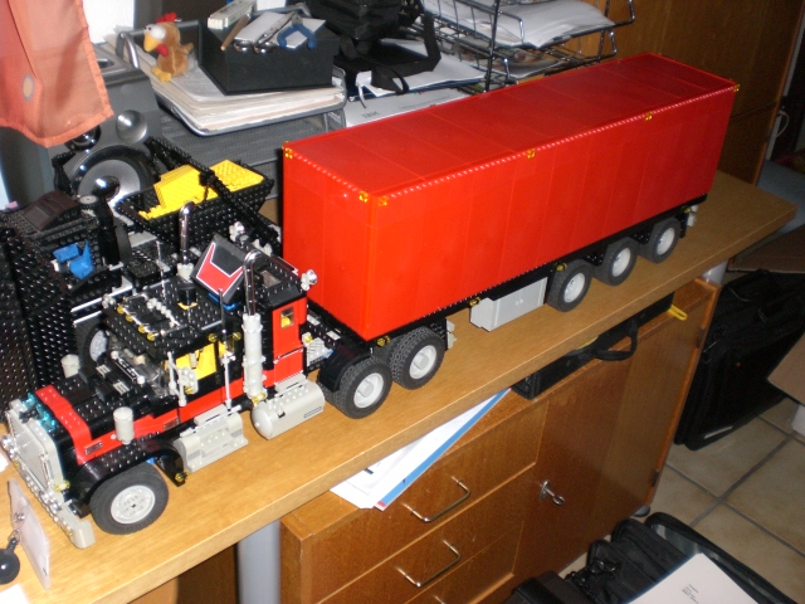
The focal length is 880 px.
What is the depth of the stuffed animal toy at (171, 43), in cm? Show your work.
Edges: (151, 24), (180, 76)
True span ≈ 9.1 cm
Span in the image = √((180 - 151)² + (76 - 24)²) = 60 px
Depth = focal length × true span / span in the image = 880 × 9.1 / 60 = 133.5 cm
